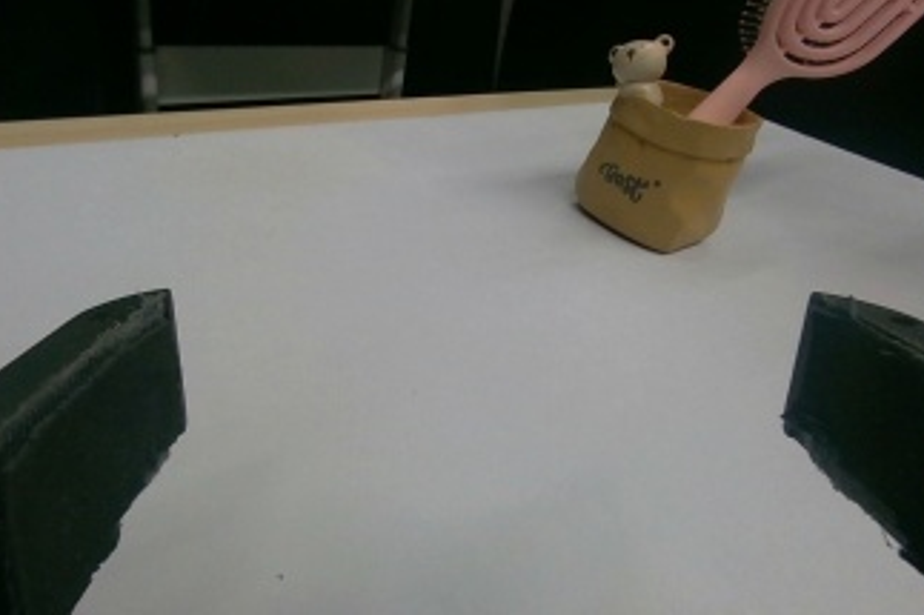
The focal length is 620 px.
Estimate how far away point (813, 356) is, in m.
0.08
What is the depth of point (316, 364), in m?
0.23
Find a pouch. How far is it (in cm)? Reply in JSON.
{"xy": [662, 173], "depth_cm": 32.9}
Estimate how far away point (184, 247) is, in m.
0.28
